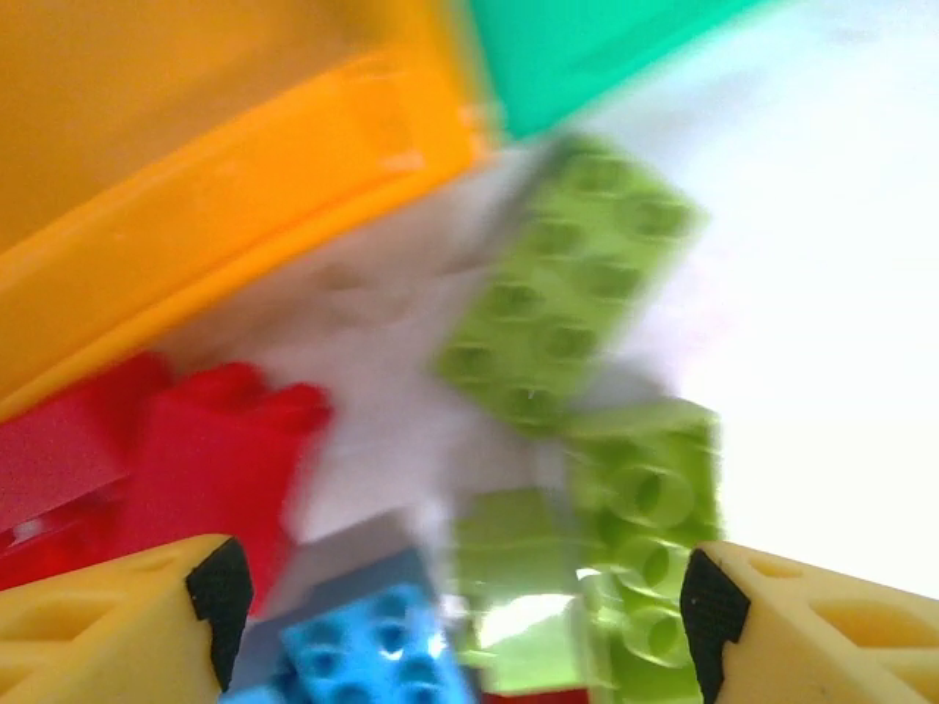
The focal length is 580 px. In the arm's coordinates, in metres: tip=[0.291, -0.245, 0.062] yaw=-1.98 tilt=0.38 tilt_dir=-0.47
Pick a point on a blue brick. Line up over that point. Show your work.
Blue brick: at (367, 660)
Where the gripper would land: (459, 481)
Gap right in the image ≈ -0.021 m
Gap up in the image ≈ -0.035 m
Image right, in the arm's axes = (cos(yaw), sin(yaw)) = (cos(-1.98), sin(-1.98)) = (-0.398, -0.917)
Image up, in the arm's axes = (-sin(yaw), cos(yaw)) = (0.917, -0.398)
Move = gap right × image right + gap up × image up = -0.021 × (-0.398, -0.917) + (-0.035) × (0.917, -0.398) = (-0.024, 0.033) m
New position = tip + move = (0.291, -0.245) + (-0.024, 0.033) = (0.267, -0.212) m
Distance to move = √((-0.024)² + 0.033²) = 0.041 m
Already lined up (within 0.02 m)? 0.041 ≥ 0.02, so no
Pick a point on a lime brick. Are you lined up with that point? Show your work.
Lime brick: at (646, 506)
Where the gripper would land: (459, 481)
Gap right in the image ≈ 0.039 m
Gap up in the image ≈ 0.001 m
Image right, in the arm's axes = (cos(yaw), sin(yaw)) = (cos(-1.98), sin(-1.98)) = (-0.398, -0.917)
Image up, in the arm's axes = (-sin(yaw), cos(yaw)) = (0.917, -0.398)
Move = gap right × image right + gap up × image up = 0.039 × (-0.398, -0.917) + 0.001 × (0.917, -0.398) = (-0.015, -0.036) m
New position = tip + move = (0.291, -0.245) + (-0.015, -0.036) = (0.276, -0.281) m
Distance to move = √((-0.015)² + (-0.036)²) = 0.039 m
Lined up (within 0.02 m)? 0.039 ≥ 0.02, so no
